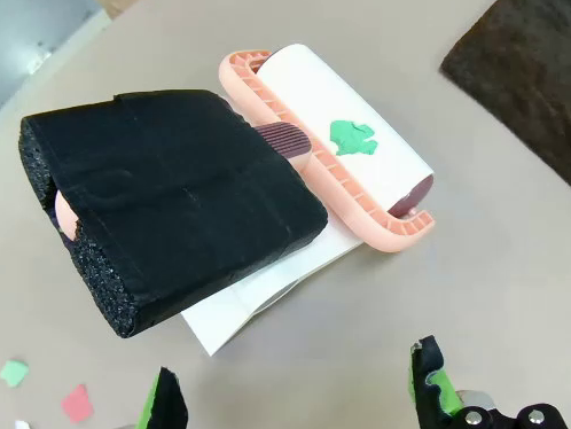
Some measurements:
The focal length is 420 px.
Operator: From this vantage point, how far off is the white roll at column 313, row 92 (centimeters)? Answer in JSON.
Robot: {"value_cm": 20.4}
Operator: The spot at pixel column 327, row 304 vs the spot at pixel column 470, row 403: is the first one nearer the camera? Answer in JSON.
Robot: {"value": false}
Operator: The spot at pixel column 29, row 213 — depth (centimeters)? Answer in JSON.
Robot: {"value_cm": 24.5}
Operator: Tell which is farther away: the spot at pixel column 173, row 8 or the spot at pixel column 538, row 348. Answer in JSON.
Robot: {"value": "spot at pixel column 173, row 8"}
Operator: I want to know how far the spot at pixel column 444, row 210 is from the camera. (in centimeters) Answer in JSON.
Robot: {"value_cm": 25.9}
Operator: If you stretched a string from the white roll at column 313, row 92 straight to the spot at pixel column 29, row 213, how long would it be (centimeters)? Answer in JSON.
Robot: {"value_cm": 20.2}
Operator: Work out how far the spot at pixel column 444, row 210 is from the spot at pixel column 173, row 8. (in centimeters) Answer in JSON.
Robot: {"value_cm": 24.6}
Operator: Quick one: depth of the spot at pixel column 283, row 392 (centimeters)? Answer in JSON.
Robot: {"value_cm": 23.0}
